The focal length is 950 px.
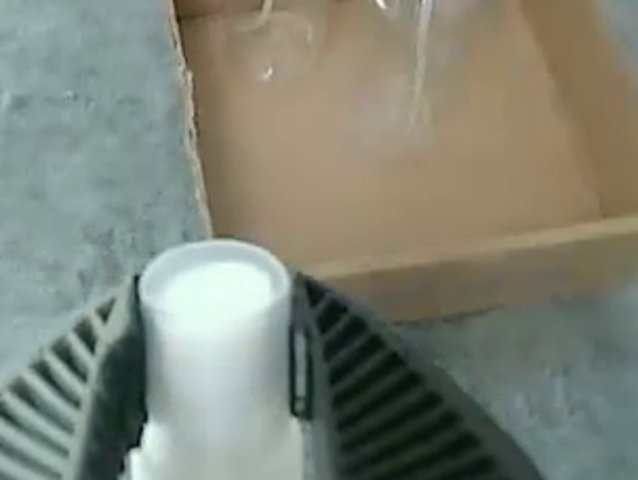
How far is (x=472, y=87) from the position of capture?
0.436m

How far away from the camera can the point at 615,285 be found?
15.13 inches

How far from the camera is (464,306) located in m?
0.376

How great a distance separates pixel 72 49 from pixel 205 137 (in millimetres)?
71

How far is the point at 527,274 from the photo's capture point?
364 millimetres

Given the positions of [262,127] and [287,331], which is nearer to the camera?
[287,331]

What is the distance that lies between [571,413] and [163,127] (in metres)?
0.198

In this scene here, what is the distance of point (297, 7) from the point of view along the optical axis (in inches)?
16.23

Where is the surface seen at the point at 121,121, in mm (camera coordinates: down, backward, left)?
(-50, -397, 84)

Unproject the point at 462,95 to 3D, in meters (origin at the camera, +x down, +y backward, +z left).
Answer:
(-0.065, -0.432, -0.065)

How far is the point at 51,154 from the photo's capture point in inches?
15.28

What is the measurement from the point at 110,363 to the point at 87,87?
312 millimetres

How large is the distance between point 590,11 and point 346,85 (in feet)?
0.358

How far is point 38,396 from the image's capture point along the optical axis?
4.14 inches

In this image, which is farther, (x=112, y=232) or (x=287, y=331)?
(x=112, y=232)

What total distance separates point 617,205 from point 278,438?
29.0cm

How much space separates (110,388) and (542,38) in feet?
1.229

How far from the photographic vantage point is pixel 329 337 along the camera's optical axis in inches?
4.74

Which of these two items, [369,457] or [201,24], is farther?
[201,24]

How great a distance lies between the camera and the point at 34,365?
0.111 meters

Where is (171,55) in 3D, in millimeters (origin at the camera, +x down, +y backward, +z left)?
(-82, -415, 65)
